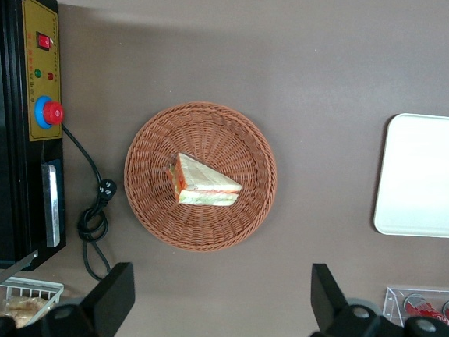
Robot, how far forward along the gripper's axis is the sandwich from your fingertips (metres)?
0.367 meters in the pointing direction.
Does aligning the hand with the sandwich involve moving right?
no
